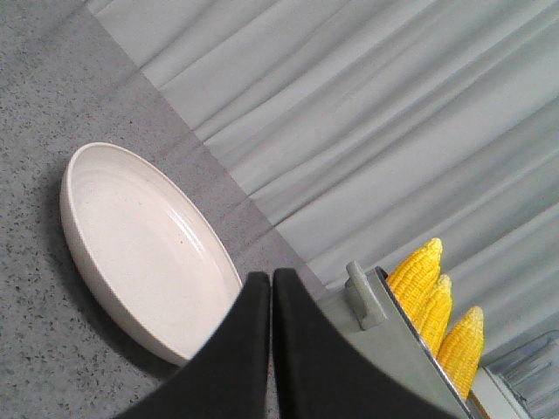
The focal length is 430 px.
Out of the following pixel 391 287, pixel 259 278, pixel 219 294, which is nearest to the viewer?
pixel 259 278

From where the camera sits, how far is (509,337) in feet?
3.28

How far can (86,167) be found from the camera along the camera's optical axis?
1.046 ft

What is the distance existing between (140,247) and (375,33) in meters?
0.54

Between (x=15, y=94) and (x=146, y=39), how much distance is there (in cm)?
39.2

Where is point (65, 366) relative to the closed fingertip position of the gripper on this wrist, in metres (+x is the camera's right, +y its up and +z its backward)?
(-0.102, -0.057, -0.097)

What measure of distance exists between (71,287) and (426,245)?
15.40 inches

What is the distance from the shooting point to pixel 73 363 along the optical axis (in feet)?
0.73

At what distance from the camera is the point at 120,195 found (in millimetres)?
358

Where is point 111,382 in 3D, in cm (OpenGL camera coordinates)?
(-8.5, -10.4, -23.6)

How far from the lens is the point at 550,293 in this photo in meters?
0.96

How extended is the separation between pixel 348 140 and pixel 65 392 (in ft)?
2.09

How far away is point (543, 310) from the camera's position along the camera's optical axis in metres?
0.98

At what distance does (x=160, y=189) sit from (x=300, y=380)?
14.09 inches

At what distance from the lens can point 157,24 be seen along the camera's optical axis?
0.68 metres

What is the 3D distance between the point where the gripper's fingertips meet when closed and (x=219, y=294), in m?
0.28

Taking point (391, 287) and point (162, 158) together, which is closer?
point (391, 287)

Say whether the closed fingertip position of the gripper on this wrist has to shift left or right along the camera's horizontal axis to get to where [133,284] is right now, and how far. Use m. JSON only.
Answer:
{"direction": "left", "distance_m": 0.094}

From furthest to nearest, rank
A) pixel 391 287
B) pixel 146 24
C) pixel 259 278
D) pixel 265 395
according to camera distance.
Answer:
pixel 146 24 > pixel 391 287 > pixel 259 278 > pixel 265 395

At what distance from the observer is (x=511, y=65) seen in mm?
772

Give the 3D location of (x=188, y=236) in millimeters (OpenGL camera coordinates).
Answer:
(-78, -43, -417)

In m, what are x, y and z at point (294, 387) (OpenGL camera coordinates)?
(0.004, -0.030, -0.067)

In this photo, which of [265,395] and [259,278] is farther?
[259,278]

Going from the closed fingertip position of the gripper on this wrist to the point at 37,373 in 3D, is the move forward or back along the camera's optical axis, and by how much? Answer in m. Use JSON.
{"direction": "forward", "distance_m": 0.081}

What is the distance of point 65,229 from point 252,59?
0.52m

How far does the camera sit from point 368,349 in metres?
0.39

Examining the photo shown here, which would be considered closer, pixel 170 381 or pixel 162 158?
pixel 170 381
